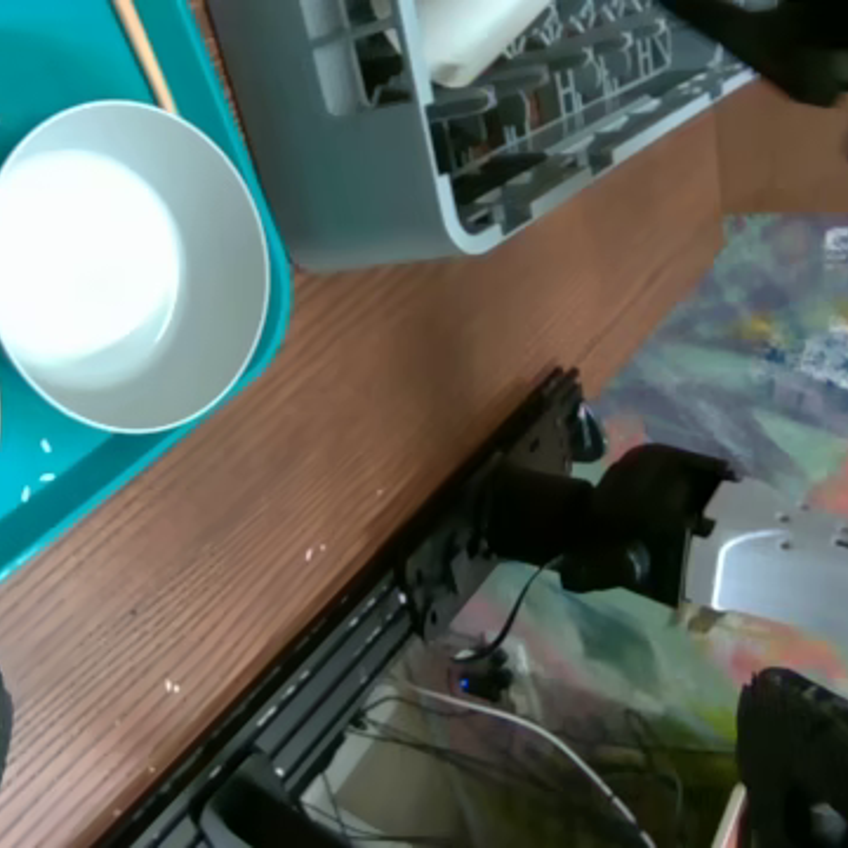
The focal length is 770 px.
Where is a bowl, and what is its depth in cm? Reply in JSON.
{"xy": [116, 236], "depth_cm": 31.9}
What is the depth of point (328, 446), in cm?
43.5
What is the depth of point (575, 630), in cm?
140.6
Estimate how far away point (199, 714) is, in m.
0.390
